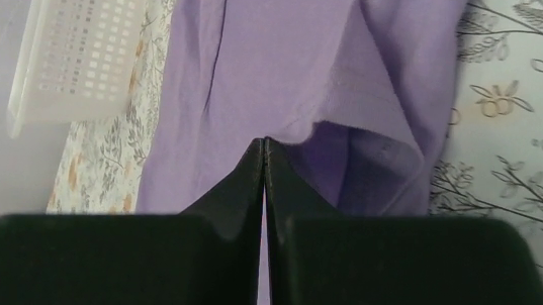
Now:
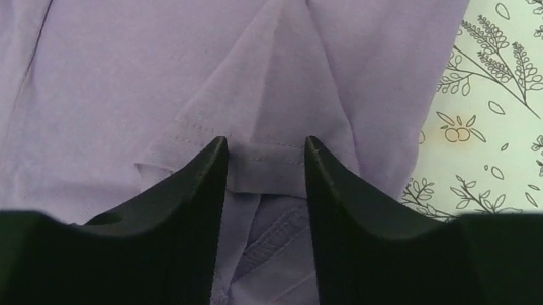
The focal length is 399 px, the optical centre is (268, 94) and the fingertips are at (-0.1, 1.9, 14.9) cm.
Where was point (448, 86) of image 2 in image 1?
[482, 53]
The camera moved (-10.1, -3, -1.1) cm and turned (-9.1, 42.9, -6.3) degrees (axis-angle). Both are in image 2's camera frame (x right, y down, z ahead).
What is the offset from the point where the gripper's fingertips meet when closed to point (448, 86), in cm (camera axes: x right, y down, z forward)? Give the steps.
Match in image 1: (482, 53)
Lens distortion: small
With the camera's turn undone = (482, 53) rotated by (9.1, -42.9, 6.3) degrees = (171, -2)
Shift in x = 171 − 448 = -277 px
Pixels from centre = 171 − 268 = -97 px
Depth = (focal length × move right − pixels from centre × move ahead) / shift = (399 × (-10.1) − (-97) × (-1.1)) / (-277) = (-4029.9 − 106.7) / (-277) = -4136.6 / (-277) = 14.9 cm
Right of the camera = (x − centre x) × depth / focal length = (448 − 268) × 14.9 / 399 = 6.7 cm
Down from the camera = (y − centre y) × depth / focal length = (86 − 94) × 14.9 / 399 = -0.3 cm
Offset = (right, down, depth) − fingertips = (6.7, -0.3, 14.9) − (-0.1, 1.9, 14.9) = (6.8, -2.2, 0.0) cm
Would closing now pinch that exact spot? no
